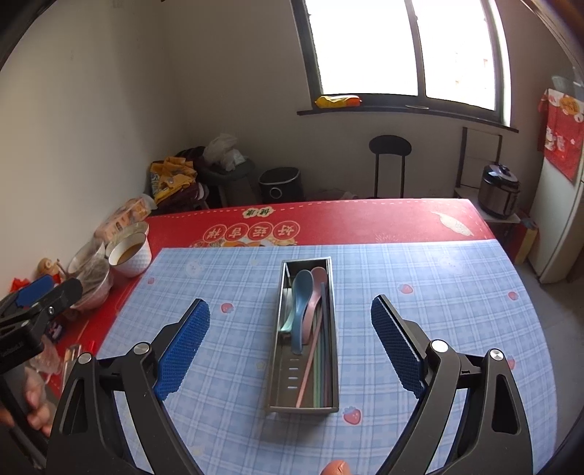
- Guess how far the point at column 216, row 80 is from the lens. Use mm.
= 1046
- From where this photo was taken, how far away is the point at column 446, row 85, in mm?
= 903
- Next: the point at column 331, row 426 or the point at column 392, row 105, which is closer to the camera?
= point at column 331, row 426
